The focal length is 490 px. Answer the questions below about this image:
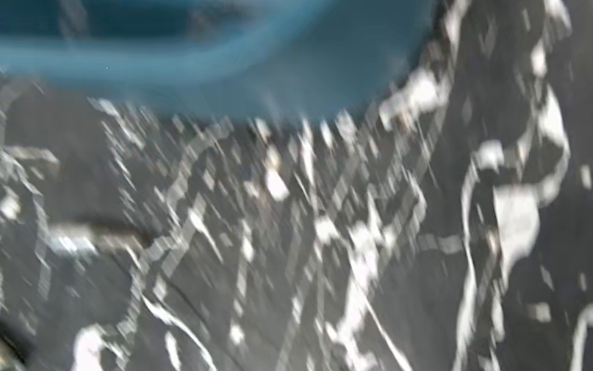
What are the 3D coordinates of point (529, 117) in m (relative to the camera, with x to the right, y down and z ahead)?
(0.069, -0.020, 0.141)

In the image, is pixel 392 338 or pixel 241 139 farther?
pixel 241 139

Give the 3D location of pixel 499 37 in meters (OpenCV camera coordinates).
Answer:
(0.063, -0.043, 0.150)

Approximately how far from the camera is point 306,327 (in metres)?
0.162

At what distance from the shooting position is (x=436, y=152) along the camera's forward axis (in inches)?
6.01

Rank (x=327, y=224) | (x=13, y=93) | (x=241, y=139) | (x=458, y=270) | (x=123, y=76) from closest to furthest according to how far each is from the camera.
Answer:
(x=123, y=76), (x=458, y=270), (x=327, y=224), (x=241, y=139), (x=13, y=93)

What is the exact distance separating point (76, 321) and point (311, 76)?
135 mm

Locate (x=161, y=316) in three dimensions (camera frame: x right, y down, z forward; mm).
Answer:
(-45, 44, 189)

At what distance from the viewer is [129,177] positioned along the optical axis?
0.207 metres

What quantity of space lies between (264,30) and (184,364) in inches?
4.67

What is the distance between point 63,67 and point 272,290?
0.262 feet

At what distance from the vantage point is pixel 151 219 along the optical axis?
0.199 m

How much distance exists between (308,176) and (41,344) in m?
0.121

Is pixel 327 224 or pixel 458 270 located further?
pixel 327 224

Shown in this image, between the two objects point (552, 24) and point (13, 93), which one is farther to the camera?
point (13, 93)

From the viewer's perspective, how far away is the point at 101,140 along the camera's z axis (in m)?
0.217

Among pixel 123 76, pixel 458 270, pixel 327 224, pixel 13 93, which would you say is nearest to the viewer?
pixel 123 76

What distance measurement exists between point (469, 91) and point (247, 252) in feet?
0.292

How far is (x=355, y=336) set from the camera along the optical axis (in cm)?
15.4

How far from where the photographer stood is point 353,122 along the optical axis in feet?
0.553

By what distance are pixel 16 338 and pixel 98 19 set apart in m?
0.116

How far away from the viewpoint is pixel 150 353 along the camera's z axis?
7.43 inches

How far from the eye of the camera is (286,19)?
0.339 ft
